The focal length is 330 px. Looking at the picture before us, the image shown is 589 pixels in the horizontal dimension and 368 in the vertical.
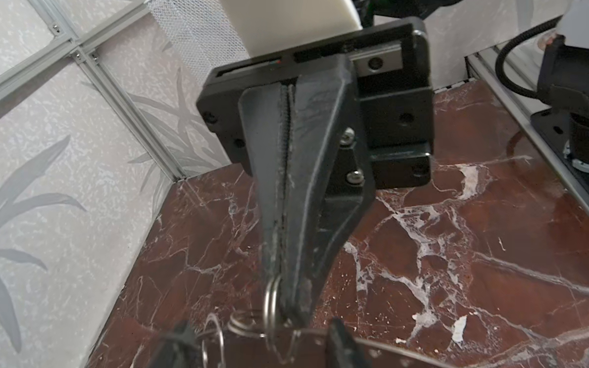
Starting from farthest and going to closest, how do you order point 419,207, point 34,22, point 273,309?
point 34,22
point 419,207
point 273,309

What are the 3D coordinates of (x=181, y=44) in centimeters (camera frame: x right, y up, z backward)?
(-20.4, 23.5, -56.1)

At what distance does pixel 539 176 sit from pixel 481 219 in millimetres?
88

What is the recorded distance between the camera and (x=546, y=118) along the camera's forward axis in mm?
481

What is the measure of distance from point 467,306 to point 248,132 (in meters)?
0.343

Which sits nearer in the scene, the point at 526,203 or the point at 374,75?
the point at 374,75

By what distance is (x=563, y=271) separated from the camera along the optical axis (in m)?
0.367

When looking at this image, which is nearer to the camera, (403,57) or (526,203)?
(403,57)

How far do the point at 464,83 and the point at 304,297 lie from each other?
66.5cm

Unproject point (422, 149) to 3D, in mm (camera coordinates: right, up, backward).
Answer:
(56, 15, -153)

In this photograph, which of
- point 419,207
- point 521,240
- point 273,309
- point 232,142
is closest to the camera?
point 273,309

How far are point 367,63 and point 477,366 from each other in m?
0.319

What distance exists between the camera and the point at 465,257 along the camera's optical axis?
0.414m

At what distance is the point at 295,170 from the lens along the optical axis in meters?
0.115

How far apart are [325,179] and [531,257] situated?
36.3cm

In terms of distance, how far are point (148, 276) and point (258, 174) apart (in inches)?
23.43

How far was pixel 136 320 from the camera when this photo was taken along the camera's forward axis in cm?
56.1

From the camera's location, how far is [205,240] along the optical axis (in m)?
0.628

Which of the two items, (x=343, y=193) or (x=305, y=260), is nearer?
(x=305, y=260)

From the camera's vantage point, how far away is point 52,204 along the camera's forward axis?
0.581m

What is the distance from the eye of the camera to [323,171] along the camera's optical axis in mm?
116

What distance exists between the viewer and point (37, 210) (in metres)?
0.555

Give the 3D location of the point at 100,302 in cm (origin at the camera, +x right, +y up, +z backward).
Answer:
(-37.5, -21.1, -62.8)
